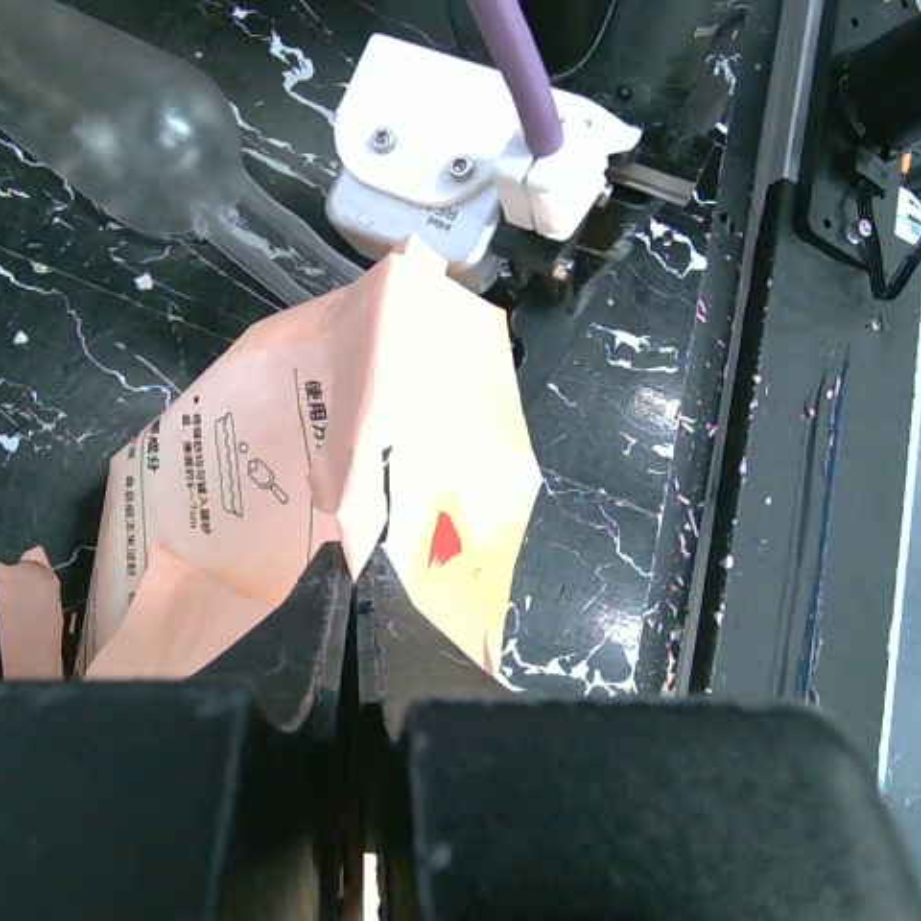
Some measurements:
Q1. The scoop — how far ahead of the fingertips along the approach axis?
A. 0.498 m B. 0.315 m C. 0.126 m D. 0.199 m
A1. D

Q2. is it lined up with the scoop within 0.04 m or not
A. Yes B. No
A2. B

